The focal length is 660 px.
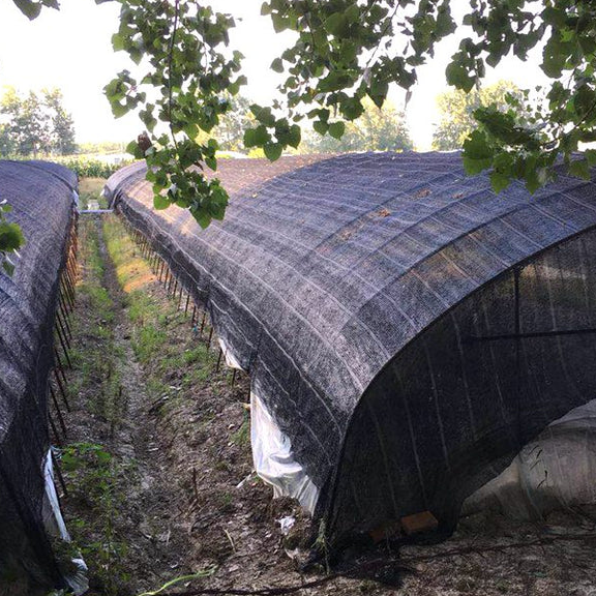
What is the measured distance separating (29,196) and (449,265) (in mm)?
13983

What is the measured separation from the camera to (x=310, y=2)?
126 inches

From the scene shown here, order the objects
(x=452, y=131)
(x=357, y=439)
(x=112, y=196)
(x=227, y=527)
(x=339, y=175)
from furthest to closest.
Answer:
1. (x=452, y=131)
2. (x=112, y=196)
3. (x=339, y=175)
4. (x=227, y=527)
5. (x=357, y=439)

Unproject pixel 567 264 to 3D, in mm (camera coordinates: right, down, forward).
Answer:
(2175, -272, 5189)

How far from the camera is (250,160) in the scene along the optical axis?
23682 millimetres

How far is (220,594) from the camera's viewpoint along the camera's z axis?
5.26 metres

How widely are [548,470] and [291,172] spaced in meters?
8.64

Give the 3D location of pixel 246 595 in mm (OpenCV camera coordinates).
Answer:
(-403, 2350, 5161)

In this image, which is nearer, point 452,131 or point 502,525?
point 502,525

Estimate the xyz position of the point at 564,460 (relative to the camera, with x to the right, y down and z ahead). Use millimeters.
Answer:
(2323, 1420, 5567)

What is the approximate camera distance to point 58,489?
6776mm

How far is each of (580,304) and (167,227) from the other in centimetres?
1110

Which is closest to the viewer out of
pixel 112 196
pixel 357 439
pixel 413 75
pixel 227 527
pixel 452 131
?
pixel 413 75

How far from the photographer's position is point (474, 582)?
15.4ft

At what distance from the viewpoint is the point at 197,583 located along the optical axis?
18.2 feet

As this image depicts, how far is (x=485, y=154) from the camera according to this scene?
2665 millimetres

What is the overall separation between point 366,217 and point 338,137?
14.4 feet

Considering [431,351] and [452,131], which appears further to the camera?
[452,131]

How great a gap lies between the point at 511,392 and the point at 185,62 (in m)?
3.50

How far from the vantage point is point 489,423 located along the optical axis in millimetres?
5193

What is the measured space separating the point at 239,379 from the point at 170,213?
6876 mm

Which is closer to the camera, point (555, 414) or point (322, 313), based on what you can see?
point (555, 414)

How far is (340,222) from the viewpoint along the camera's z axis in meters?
7.81
